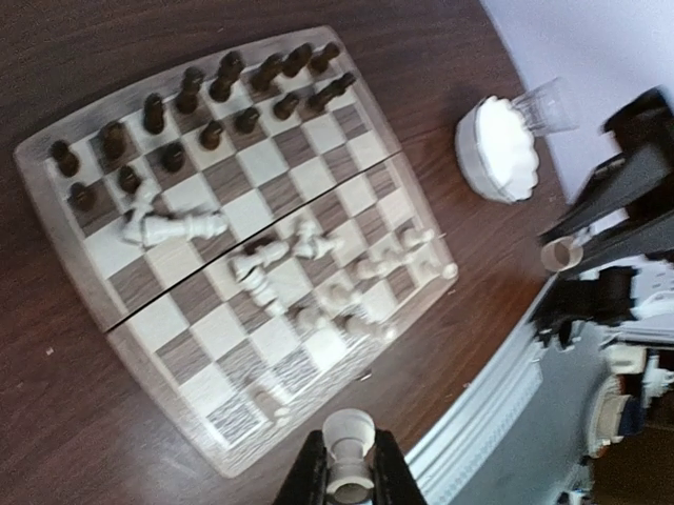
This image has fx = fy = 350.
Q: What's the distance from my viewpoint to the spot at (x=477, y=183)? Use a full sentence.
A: Along the camera's viewing axis, the spot at (x=477, y=183) is 398 millimetres out.
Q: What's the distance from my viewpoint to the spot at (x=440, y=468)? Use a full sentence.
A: Along the camera's viewing axis, the spot at (x=440, y=468) is 373 millimetres out.
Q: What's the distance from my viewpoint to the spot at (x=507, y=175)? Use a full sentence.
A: Along the camera's viewing axis, the spot at (x=507, y=175) is 441 millimetres out.
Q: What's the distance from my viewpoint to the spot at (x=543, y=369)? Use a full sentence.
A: Along the camera's viewing axis, the spot at (x=543, y=369) is 499 millimetres out.
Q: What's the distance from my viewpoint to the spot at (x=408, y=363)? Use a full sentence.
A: Along the camera's viewing axis, the spot at (x=408, y=363) is 351 millimetres out.
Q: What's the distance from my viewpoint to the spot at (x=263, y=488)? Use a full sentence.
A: Along the camera's viewing axis, the spot at (x=263, y=488) is 264 millimetres out.
